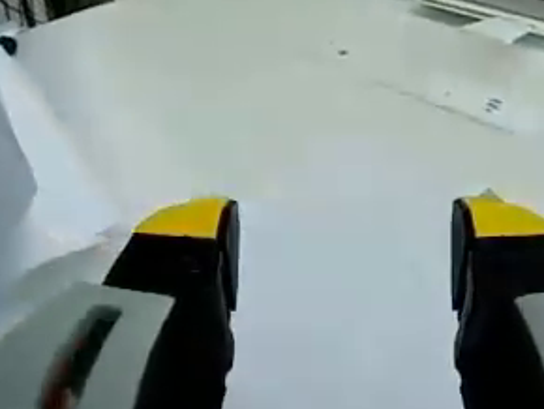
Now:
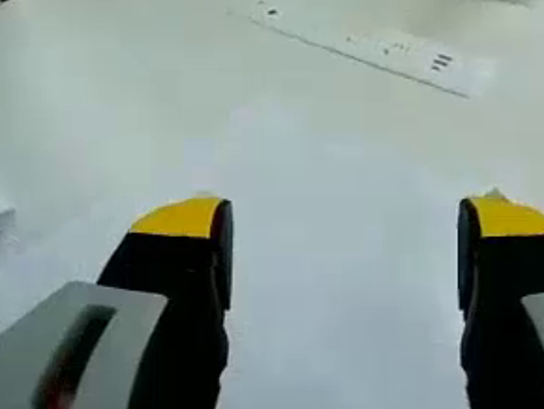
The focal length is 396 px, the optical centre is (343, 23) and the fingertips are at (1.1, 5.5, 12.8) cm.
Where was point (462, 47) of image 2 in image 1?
[509, 93]
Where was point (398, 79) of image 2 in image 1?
[448, 120]
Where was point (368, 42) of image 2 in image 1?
[422, 85]
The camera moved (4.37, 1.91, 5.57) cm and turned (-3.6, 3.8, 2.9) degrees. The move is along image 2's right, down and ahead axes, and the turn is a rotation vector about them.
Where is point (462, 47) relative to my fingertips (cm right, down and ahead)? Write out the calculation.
Match in image 1: (509, 93)
Lens distortion: too large to triangulate
Depth by eye ≈ 35.7 cm
Right of the camera ≈ 11.1 cm
Down from the camera ≈ 2.2 cm
From the fingertips = (right, down, depth) - fingertips = (11.1, 2.2, 35.7) - (1.1, 5.5, 12.8) = (10.0, -3.3, 22.9) cm
Between the fingers? no
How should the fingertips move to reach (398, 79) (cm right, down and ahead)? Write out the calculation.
Match in image 1: (448, 120)
Lens distortion: too large to triangulate
Depth by eye ≈ 31.5 cm
Right of the camera = (x - centre x) * depth / focal length = (398 - 343) * 31.5 / 396 = 4.4 cm
Down from the camera = (y - centre y) * depth / focal length = (79 - 23) * 31.5 / 396 = 4.5 cm
From the fingertips = (right, down, depth) - fingertips = (4.4, 4.5, 31.5) - (1.1, 5.5, 12.8) = (3.3, -1.0, 18.7) cm
Between the fingers? no
